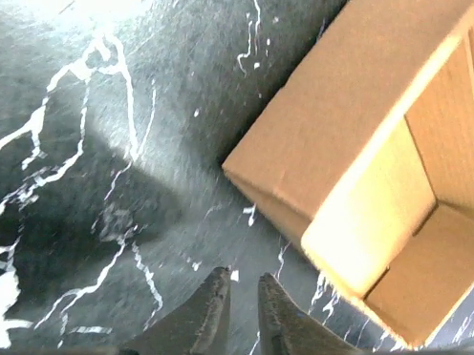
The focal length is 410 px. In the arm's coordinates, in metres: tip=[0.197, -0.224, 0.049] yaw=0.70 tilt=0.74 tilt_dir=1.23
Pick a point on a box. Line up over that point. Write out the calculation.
Box: at (463, 114)
Going straight down, the gripper lands at: (193, 242)
Offset right in the image ~ 0.130 m
Offset up in the image ~ 0.041 m
Image right, in the arm's axes = (cos(yaw), sin(yaw)) = (cos(0.70), sin(0.70)) = (0.765, 0.644)
Image up, in the arm's axes = (-sin(yaw), cos(yaw)) = (-0.644, 0.765)
Move = offset right * image right + offset up * image up = 0.130 * (0.765, 0.644) + 0.041 * (-0.644, 0.765) = (0.073, 0.115) m
Goal = tip + move = (0.197, -0.224) + (0.073, 0.115) = (0.270, -0.109) m
Length of the move = sqrt(0.073**2 + 0.115**2) = 0.136 m
Lined up before moving (within 0.02 m)? 0.136 >= 0.02, so no
